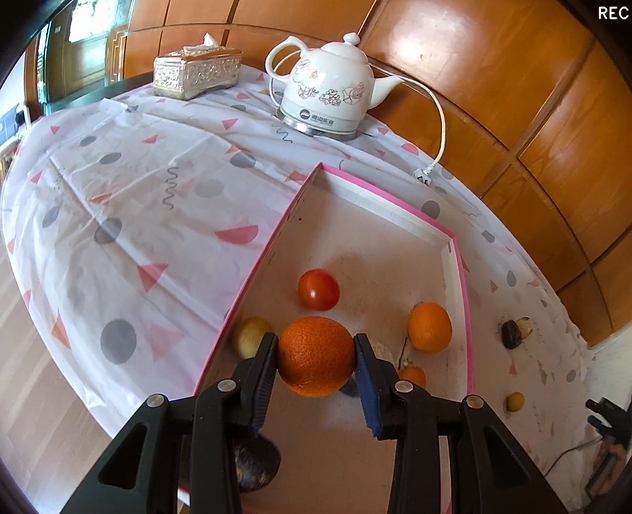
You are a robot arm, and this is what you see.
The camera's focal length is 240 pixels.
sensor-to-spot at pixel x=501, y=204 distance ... 400 millimetres
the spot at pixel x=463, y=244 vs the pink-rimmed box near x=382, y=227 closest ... the pink-rimmed box near x=382, y=227
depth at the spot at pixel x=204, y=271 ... 169 millimetres
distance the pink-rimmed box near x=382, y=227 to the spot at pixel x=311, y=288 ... 139 millimetres
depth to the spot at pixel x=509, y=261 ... 342 millimetres
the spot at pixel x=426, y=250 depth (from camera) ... 267 millimetres
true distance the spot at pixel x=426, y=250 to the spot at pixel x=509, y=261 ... 240 millimetres
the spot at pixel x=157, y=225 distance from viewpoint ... 175 millimetres
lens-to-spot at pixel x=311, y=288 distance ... 164 millimetres
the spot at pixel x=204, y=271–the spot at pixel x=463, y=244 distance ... 357 millimetres
